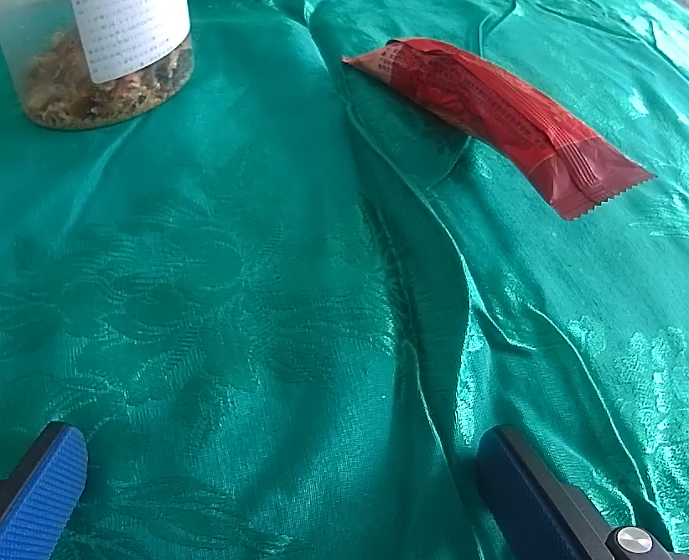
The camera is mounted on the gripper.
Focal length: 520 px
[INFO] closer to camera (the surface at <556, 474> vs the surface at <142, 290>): surface at <556, 474>
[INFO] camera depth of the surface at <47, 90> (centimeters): 16.6
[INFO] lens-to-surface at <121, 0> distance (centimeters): 14.8
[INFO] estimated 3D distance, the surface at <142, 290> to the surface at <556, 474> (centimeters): 11.8
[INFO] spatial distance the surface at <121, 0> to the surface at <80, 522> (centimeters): 16.2
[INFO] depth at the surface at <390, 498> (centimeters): 10.6
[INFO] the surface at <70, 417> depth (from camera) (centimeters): 10.9
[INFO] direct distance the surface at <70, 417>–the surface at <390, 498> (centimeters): 7.7
